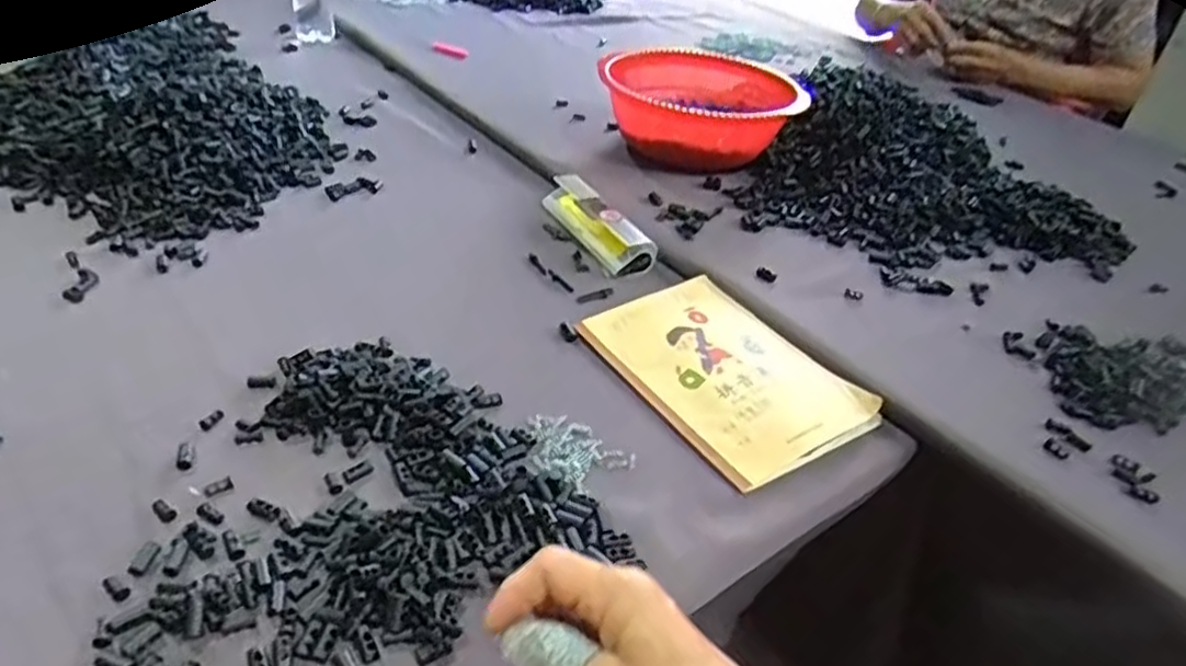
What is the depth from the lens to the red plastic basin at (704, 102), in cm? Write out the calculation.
Edges: (610, 104), (811, 104)
True size across the view ~ 24.3 cm
Size in pixels = 811 - 610 = 201 px
Focal length ~ 750 px
Depth = focal length * true size / size in pixels = 750 * 24.3 / 201 = 90.7 cm
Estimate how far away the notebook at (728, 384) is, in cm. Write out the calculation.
Edges: (577, 326), (880, 425)
True size across the view ~ 25.2 cm
Size in pixels = sqrt((880 - 577)**2 + (425 - 326)**2) = 319 px
Depth = focal length * true size / size in pixels = 750 * 25.2 / 319 = 59.2 cm
